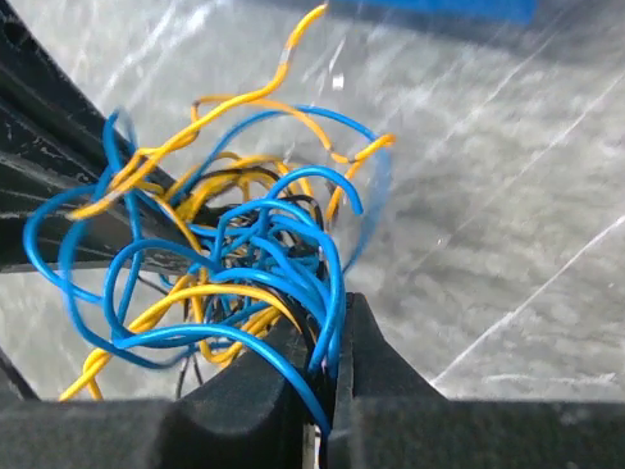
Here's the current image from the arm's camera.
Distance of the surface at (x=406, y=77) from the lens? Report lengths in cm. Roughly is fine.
Approximately 25 cm.

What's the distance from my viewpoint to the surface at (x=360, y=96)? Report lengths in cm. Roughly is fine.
Approximately 27 cm.

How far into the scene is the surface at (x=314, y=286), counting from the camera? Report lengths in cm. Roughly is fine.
Approximately 13 cm.

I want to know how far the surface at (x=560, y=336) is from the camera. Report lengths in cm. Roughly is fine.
Approximately 20 cm.

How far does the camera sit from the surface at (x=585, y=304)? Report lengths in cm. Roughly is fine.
Approximately 19 cm.

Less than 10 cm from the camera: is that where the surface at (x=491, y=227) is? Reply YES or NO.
NO.

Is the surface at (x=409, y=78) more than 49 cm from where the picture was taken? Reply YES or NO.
NO.

